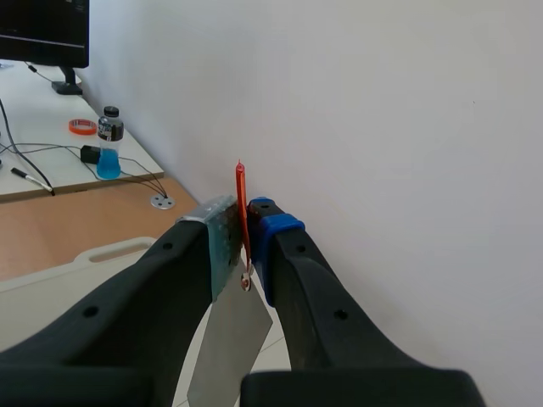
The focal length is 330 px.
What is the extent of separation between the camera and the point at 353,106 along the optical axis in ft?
2.108

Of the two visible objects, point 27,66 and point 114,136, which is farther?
point 27,66

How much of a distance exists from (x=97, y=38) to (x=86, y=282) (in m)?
1.237

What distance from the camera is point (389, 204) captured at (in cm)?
63.5

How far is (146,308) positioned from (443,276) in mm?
623

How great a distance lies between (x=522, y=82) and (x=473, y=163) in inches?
5.03

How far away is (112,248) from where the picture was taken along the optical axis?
0.559m

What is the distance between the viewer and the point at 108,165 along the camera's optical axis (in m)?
1.023

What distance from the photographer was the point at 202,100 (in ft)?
3.136

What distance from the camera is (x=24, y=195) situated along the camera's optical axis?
0.872m

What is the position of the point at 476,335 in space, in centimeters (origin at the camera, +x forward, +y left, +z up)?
(57.0, -34.8, -23.3)

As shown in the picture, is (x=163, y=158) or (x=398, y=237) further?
(x=163, y=158)

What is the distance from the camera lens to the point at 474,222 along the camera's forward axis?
538 mm

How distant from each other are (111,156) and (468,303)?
1006 millimetres

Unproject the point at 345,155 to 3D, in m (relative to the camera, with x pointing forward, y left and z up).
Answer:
(0.677, -0.141, 0.094)

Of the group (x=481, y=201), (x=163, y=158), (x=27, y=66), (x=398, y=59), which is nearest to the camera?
(x=481, y=201)

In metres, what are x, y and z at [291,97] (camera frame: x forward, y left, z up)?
(0.739, -0.033, 0.231)

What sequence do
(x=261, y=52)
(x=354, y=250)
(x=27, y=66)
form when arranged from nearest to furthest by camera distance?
(x=354, y=250) → (x=261, y=52) → (x=27, y=66)

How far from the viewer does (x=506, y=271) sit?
1.708 feet

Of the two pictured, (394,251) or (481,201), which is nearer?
(481,201)

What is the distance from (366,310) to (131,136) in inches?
41.84

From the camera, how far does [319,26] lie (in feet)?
2.150

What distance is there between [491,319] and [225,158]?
0.713 metres
